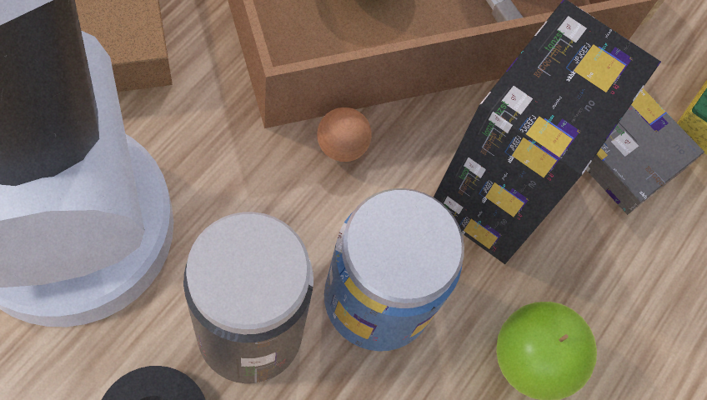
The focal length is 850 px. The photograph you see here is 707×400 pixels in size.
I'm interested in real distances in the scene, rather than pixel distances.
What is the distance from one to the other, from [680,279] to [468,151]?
21.6 cm

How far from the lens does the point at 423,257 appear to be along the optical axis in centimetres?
48.9

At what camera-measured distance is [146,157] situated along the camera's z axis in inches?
22.93

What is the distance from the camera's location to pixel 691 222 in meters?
0.648

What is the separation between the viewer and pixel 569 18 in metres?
0.512

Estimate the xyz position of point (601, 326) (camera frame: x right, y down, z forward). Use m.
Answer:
(0.177, 0.090, 0.608)

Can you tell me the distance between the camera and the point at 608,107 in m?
0.491

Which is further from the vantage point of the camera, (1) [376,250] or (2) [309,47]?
(2) [309,47]

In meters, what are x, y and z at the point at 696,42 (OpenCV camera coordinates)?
(0.288, -0.133, 0.714)

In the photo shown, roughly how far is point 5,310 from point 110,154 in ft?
0.520

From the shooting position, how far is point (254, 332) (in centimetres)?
44.5

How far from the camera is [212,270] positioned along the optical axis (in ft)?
1.460

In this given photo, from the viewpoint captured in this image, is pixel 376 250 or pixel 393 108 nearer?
pixel 376 250

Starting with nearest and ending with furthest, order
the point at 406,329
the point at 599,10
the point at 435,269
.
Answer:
1. the point at 435,269
2. the point at 406,329
3. the point at 599,10

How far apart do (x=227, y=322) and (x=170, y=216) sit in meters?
0.162

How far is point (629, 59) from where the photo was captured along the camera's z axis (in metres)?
0.505

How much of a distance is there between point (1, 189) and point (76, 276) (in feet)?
0.345
